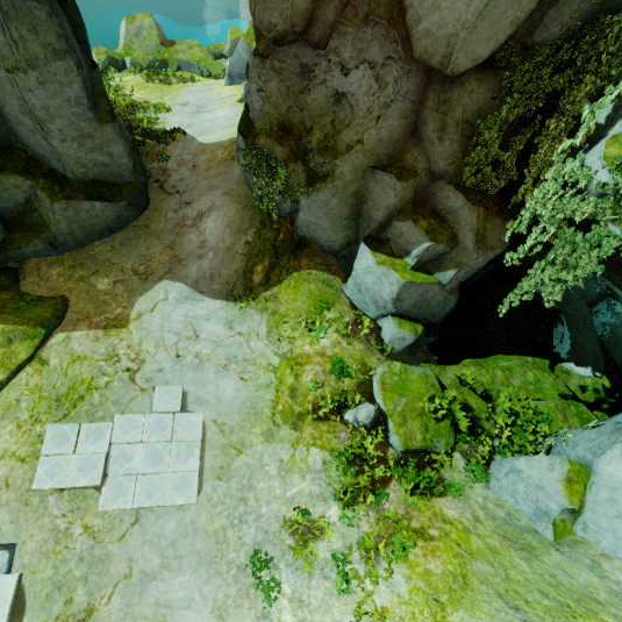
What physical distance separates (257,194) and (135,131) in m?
8.35

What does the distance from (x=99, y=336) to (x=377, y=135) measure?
10147mm

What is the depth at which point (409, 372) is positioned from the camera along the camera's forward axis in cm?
1157

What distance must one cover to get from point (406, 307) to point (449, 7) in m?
7.21

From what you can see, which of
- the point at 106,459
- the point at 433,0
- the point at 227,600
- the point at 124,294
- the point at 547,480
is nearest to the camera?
the point at 433,0

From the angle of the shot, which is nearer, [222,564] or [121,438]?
[222,564]

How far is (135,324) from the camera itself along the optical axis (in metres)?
11.9

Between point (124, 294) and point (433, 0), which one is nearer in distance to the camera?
point (433, 0)

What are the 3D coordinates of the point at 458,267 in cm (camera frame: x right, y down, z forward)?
(422, -124, 1066)

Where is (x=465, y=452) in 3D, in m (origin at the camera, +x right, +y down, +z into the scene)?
(4.64, 4.25, 11.24)

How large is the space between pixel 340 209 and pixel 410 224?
2.18 meters

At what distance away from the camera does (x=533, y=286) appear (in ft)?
28.9

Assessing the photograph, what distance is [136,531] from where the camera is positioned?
9.36 m

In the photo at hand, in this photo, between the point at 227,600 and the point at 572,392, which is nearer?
the point at 227,600

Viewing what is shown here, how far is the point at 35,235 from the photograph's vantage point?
39.1 ft

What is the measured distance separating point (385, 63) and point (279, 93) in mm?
2960

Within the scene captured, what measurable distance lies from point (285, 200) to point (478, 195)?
17.5 ft

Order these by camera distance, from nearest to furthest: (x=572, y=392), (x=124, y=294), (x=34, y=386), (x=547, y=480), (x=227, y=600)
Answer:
1. (x=547, y=480)
2. (x=227, y=600)
3. (x=34, y=386)
4. (x=124, y=294)
5. (x=572, y=392)

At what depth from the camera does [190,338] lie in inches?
476

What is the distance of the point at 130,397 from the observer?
1088 cm

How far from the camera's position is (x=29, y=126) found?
10.7 meters

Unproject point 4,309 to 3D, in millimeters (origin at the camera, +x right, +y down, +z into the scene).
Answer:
(-9241, -49, 11120)

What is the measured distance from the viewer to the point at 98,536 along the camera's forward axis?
30.1ft
